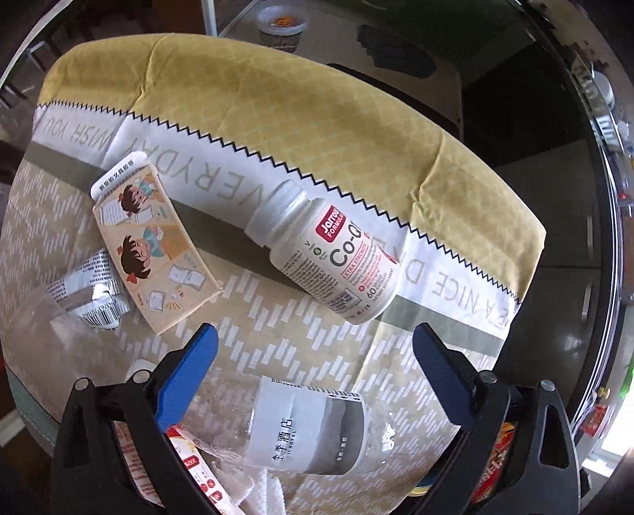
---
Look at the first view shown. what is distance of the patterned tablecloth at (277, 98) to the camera 14.1 centimetres.
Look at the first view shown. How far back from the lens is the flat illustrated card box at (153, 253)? 12.5 centimetres.
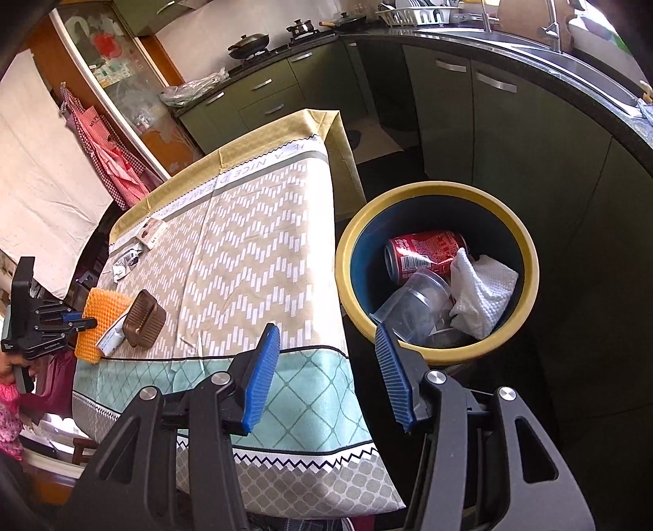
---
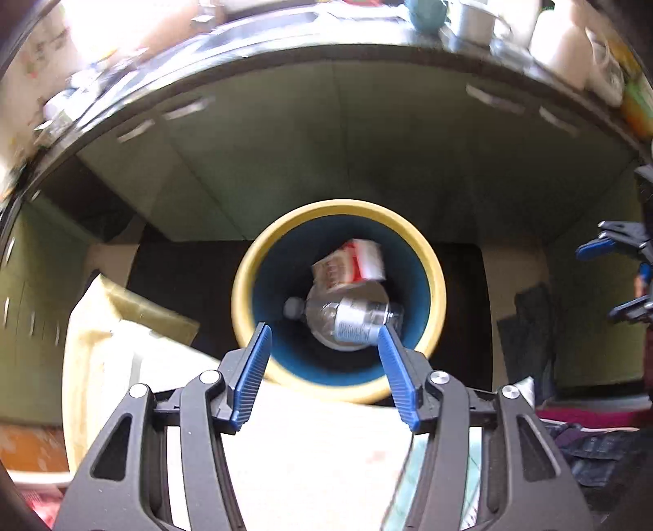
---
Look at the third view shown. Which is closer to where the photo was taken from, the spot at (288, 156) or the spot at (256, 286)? The spot at (256, 286).
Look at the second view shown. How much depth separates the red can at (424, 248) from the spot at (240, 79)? 94.7 centimetres.
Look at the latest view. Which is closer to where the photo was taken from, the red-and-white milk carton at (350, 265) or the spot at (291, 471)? The spot at (291, 471).
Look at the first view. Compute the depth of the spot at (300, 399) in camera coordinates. 12.4 centimetres.
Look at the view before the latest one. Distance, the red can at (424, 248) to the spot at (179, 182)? 51.2 centimetres.
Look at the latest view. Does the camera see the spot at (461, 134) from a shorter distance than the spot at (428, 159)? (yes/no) Yes.
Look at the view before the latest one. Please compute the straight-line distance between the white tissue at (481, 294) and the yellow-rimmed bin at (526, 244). 7.8 centimetres.
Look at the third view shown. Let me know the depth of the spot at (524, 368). 69.5 centimetres.
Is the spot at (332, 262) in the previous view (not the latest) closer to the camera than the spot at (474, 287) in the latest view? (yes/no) Yes.
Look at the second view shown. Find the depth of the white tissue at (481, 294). 23.1 centimetres.
